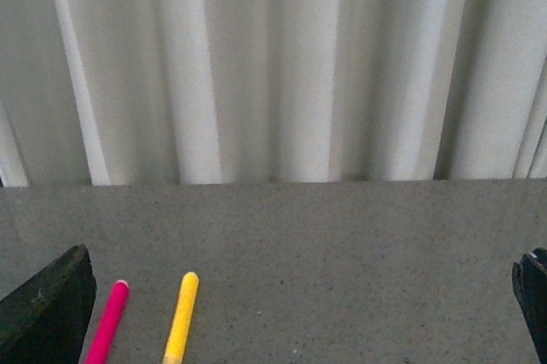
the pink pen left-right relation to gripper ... left
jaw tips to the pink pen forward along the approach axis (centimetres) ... 19.9
